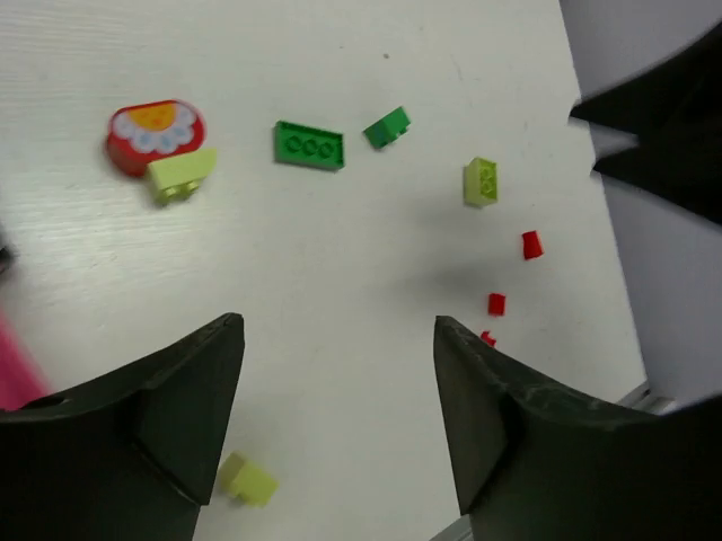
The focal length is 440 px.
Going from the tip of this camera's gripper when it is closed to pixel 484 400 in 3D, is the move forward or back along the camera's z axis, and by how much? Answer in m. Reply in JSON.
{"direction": "back", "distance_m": 0.058}

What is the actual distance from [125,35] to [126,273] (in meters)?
0.176

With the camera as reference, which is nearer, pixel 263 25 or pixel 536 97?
pixel 263 25

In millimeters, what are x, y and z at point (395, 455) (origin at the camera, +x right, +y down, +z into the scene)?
(40, 168, 409)

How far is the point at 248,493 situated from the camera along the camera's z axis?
0.988ft

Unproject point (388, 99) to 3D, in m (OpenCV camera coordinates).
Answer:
(0.037, -0.182, 0.458)

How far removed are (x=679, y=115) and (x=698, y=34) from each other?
47.2cm

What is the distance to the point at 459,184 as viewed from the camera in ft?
1.646

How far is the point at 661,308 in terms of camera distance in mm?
697

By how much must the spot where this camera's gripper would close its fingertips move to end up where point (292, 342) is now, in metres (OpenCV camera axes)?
(-0.044, 0.039, 0.217)

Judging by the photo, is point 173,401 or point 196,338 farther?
point 196,338

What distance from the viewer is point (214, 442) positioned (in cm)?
12.2

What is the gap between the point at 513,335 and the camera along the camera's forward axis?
20.54 inches

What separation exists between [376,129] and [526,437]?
0.388m

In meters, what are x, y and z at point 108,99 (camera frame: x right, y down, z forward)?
(-0.172, -0.124, 0.310)

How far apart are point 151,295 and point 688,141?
337 millimetres

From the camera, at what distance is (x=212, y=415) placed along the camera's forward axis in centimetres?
11.9

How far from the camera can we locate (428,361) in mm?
444

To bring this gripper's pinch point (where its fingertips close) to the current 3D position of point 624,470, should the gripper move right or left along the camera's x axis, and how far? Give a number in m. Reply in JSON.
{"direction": "right", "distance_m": 0.036}

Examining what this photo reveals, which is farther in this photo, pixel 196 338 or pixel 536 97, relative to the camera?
pixel 536 97

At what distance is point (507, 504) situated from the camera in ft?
0.258

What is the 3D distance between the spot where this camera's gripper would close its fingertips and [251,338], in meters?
0.214

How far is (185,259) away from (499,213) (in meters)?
0.371

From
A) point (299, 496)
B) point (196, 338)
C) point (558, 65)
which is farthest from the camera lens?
point (558, 65)

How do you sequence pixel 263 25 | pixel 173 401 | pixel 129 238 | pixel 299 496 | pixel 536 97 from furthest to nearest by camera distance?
pixel 536 97 → pixel 263 25 → pixel 299 496 → pixel 129 238 → pixel 173 401

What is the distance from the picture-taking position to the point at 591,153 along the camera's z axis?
0.677m

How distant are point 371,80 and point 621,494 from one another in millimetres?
456
